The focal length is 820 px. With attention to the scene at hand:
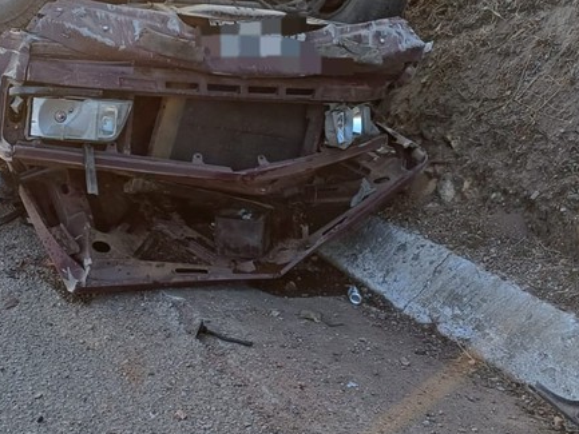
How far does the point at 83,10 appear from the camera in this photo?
3219mm

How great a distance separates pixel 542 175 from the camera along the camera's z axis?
4.23 meters

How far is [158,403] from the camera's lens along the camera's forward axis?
2926mm

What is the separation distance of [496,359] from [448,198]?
114 centimetres

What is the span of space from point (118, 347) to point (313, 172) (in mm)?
1271

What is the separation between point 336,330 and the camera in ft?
12.2

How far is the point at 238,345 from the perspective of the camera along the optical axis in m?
3.33

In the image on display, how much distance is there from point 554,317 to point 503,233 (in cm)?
66

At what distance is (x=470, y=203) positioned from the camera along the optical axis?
4.42 m

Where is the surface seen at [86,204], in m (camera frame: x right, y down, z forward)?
(-0.92, -0.05, 3.70)

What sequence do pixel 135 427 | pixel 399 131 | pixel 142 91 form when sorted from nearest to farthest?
1. pixel 135 427
2. pixel 142 91
3. pixel 399 131

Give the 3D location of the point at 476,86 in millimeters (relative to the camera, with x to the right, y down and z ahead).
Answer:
(1068, -758, 4775)

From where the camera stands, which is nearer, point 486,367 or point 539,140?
point 486,367

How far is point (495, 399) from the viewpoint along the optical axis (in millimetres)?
3345

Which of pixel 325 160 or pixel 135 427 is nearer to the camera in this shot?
pixel 135 427

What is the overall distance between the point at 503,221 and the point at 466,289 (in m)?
0.51

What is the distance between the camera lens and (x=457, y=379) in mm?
3453

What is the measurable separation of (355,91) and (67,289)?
1.54 meters

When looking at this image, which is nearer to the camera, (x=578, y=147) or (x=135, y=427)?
(x=135, y=427)

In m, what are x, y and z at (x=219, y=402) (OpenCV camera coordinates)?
(-0.25, 0.64, 2.95)

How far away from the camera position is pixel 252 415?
2880 mm

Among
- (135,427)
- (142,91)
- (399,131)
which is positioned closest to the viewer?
(135,427)

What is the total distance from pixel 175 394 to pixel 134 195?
3.82 feet
